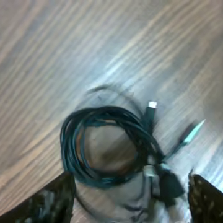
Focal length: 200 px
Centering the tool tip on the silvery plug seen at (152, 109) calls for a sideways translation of 0.8 inches right.
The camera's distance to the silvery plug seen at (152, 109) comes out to 9.7 inches.
